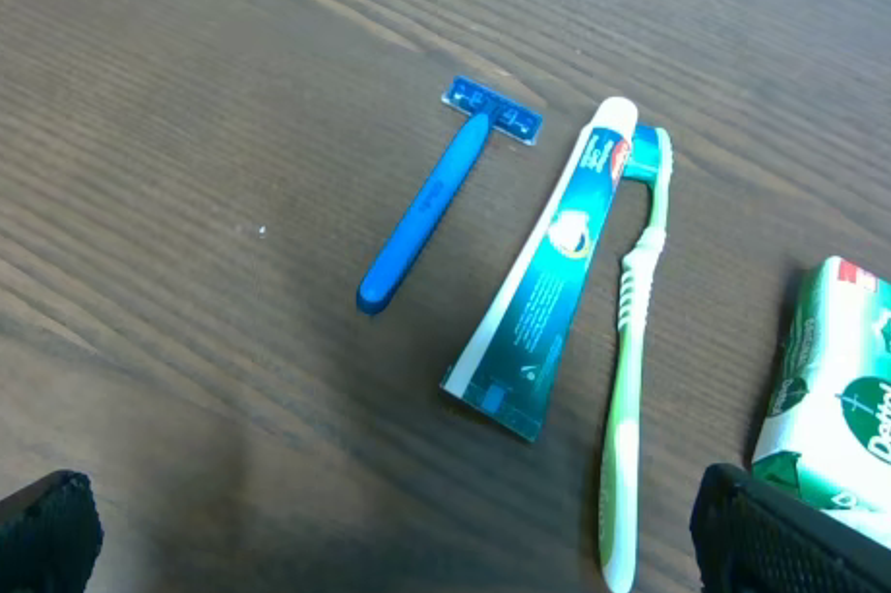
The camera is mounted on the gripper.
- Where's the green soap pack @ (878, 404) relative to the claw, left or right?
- right
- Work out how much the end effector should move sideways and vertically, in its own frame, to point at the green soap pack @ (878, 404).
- right: 15.2 cm, down: 4.5 cm
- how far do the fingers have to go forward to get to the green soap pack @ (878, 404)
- 8.2 cm
